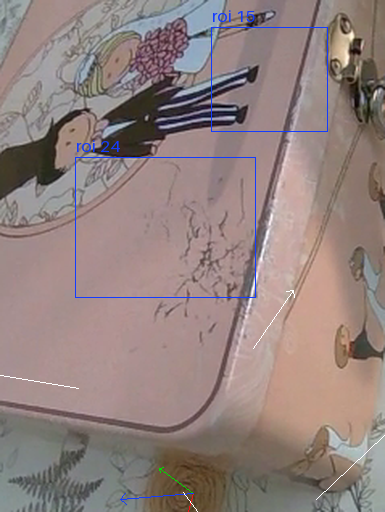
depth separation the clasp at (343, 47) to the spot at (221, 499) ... 3.7 cm.
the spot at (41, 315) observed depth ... 19.8 cm.
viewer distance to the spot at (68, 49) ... 27.2 cm.
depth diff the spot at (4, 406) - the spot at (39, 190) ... -4.4 cm.
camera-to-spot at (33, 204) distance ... 23.1 cm.
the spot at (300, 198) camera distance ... 16.9 cm.
